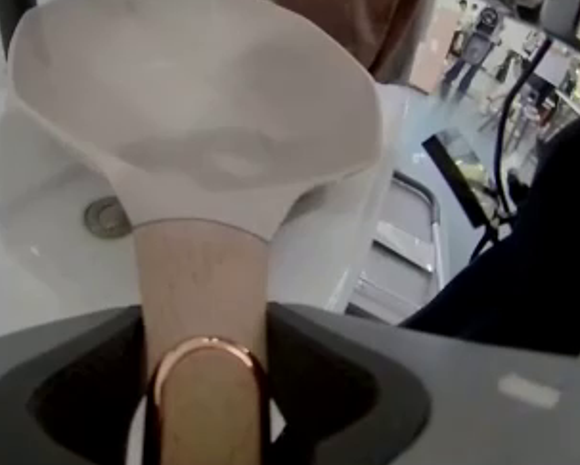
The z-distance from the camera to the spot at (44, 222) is 0.223 meters.
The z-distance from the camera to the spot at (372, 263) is 0.949 meters.
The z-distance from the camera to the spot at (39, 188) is 0.225 meters.
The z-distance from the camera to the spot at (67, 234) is 0.232 meters.
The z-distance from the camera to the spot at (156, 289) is 0.088 meters.
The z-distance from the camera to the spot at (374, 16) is 0.447 meters.
